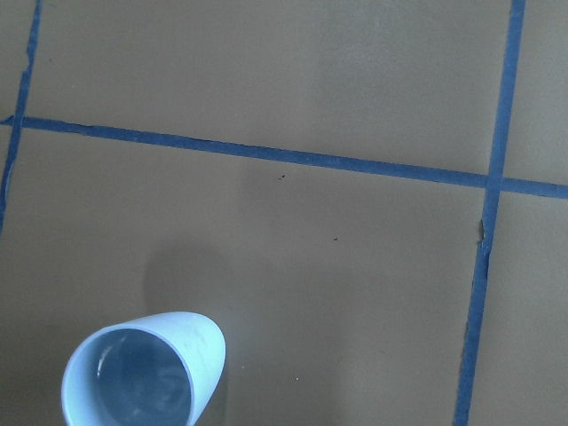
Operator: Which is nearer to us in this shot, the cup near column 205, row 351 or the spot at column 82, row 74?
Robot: The cup near column 205, row 351, by the look of it.
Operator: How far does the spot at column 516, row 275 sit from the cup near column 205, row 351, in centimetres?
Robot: The distance is about 23 cm.
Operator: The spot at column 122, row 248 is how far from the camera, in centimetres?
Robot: The camera is 34 cm from the spot at column 122, row 248.
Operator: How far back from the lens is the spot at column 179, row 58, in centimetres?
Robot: About 34 cm.
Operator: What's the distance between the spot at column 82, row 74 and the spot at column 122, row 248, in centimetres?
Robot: approx 15 cm
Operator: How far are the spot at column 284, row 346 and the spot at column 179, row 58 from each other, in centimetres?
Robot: Just about 25 cm.
